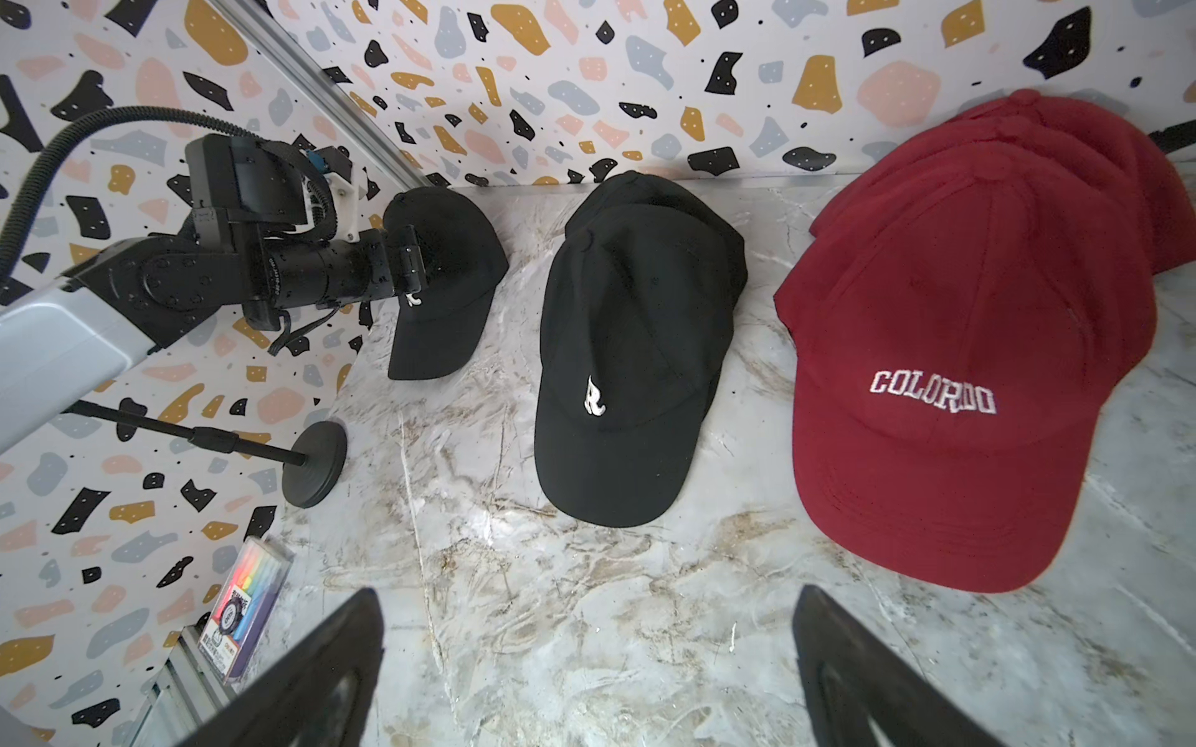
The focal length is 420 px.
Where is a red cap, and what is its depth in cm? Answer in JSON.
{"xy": [965, 307], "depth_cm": 23.8}
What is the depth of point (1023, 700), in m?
0.241
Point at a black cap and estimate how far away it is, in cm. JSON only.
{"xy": [641, 294], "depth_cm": 35.6}
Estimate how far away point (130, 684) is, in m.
0.571
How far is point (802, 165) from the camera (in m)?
0.441
